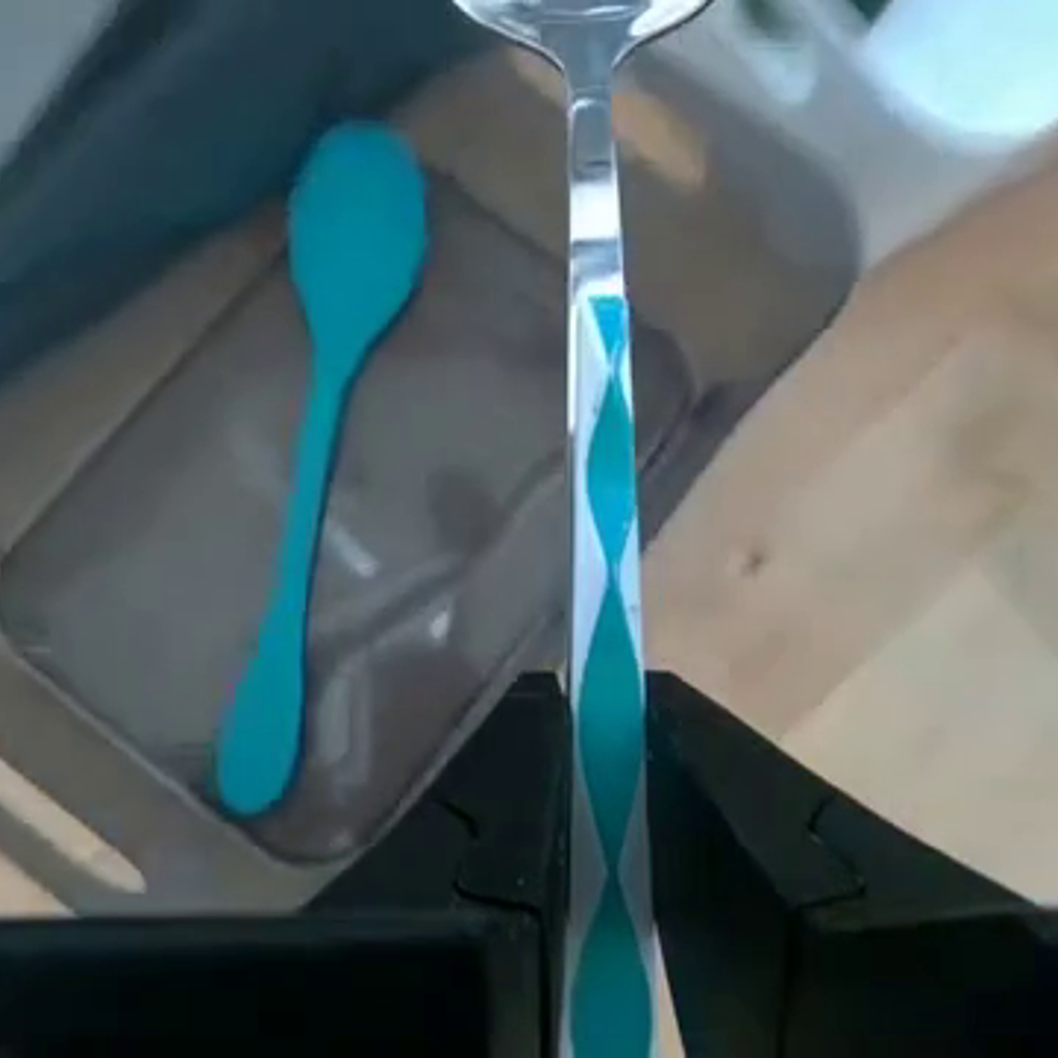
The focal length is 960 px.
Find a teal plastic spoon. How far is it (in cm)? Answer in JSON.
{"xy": [312, 483], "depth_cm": 24.6}
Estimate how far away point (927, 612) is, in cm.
25.9
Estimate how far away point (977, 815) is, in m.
0.250
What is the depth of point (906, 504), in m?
0.265
